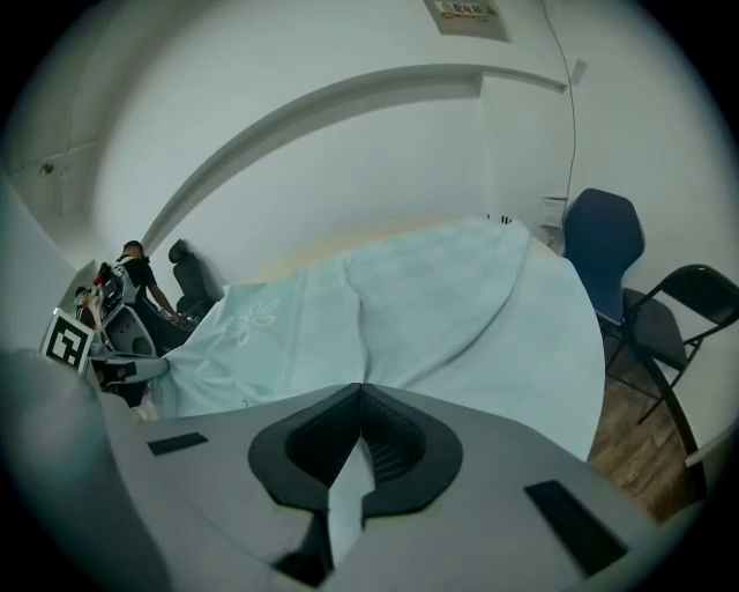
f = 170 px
Q1. Does the camera see the spot at (x=243, y=241) from a shorter distance than the spot at (x=461, y=143)?
A1. No.

Q2. For the spot at (x=450, y=156) and the spot at (x=295, y=236), which is farther from the camera?
A2. The spot at (x=295, y=236).

Q3. Tell me how far into the scene the spot at (x=455, y=178) sits, measured from the camera. No need to be exact. Say it as you would aloud.
A3. Eighty-seven centimetres.

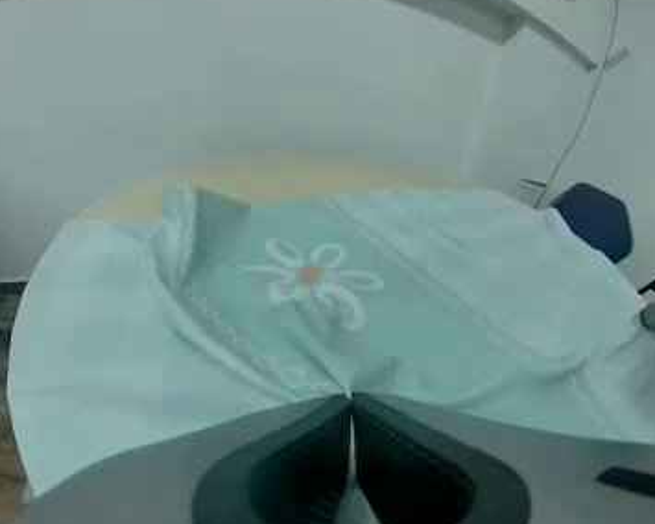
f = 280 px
Q4. For the spot at (x=194, y=102) and the spot at (x=558, y=74), which is farther from the camera?
A4. The spot at (x=558, y=74).

Q5. Tell me how far into the scene the spot at (x=471, y=157) sits, measured from the camera. No need to be exact. Say it as you would aloud.
A5. One hundred twenty-nine centimetres.

